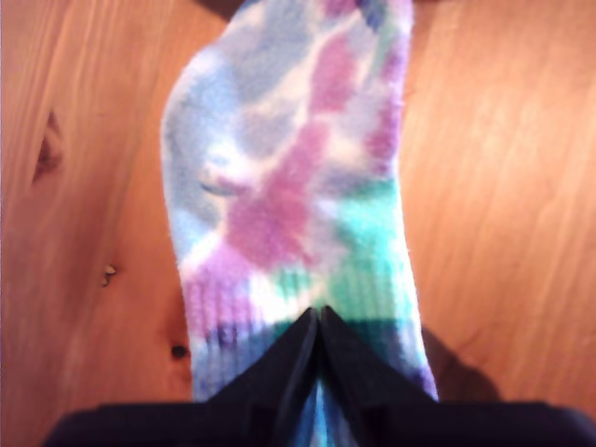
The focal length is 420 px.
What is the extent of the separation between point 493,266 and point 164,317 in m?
0.108

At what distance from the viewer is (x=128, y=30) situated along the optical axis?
6.02 inches

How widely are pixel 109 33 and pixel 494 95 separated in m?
0.135

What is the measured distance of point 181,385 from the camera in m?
0.146

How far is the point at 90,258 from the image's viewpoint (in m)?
0.157

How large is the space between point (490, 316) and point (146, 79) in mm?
137

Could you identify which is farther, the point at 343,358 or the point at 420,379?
the point at 420,379

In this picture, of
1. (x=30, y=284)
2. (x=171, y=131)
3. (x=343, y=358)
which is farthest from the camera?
(x=30, y=284)

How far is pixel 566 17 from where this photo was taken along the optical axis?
0.112 meters

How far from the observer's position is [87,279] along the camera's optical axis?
15.8 cm

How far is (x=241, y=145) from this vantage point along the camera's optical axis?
0.136 metres

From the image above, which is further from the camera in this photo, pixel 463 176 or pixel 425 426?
pixel 463 176

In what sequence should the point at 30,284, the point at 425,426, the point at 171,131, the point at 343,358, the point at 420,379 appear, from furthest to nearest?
the point at 30,284, the point at 171,131, the point at 420,379, the point at 343,358, the point at 425,426

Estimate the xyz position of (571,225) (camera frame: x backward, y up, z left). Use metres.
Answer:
(-0.111, 0.001, -0.069)

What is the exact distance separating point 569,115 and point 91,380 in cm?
17.8

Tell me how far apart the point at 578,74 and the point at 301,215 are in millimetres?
84

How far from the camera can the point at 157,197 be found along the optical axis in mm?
149

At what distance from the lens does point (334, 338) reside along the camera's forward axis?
0.107 metres

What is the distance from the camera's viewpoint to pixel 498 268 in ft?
0.382

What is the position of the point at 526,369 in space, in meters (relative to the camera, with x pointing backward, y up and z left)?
(-0.114, -0.037, -0.059)

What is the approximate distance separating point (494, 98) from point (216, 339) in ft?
0.347

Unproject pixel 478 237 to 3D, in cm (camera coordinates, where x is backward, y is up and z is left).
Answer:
(-11.8, -0.2, -4.7)
